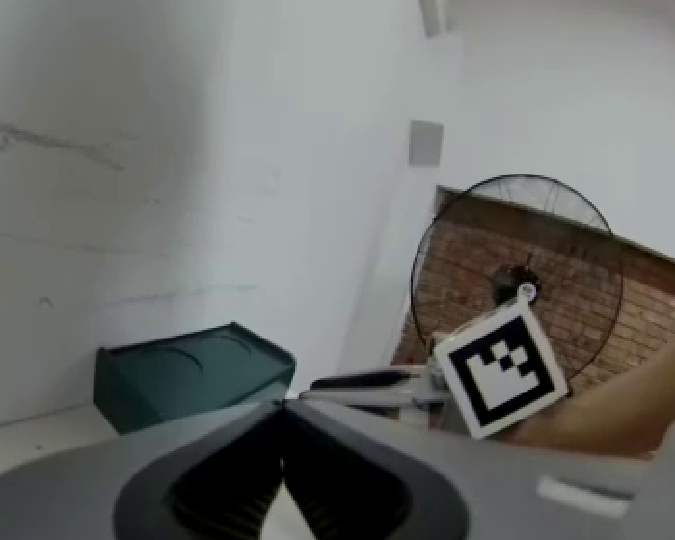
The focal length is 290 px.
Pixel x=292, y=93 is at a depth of 44 cm.
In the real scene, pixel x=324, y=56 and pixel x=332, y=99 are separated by 9 cm, point to point.
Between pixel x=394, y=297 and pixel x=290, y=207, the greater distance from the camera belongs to pixel x=394, y=297.
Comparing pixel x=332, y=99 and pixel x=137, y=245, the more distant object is pixel x=332, y=99.
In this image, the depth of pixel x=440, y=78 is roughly 126 cm.
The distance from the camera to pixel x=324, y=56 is 50 cm.
